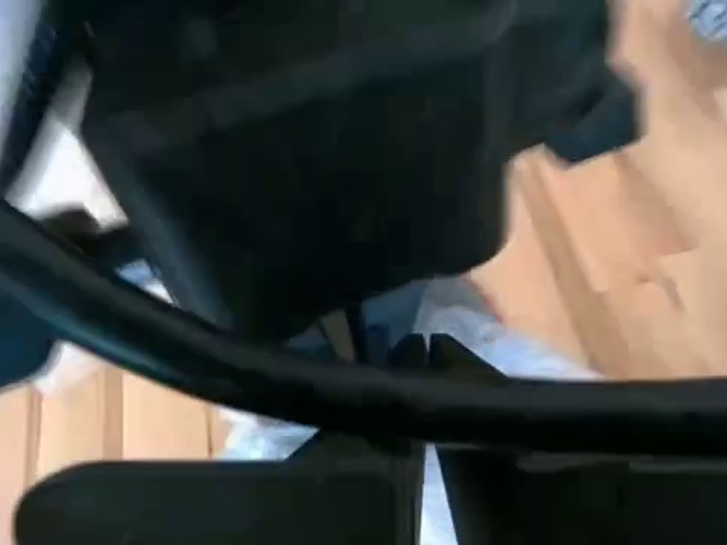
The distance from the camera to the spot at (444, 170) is 6.8 cm.
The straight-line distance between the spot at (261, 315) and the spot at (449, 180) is 3.4 cm.
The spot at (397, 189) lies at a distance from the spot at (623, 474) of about 4.4 cm.
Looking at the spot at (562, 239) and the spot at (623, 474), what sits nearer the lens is the spot at (623, 474).
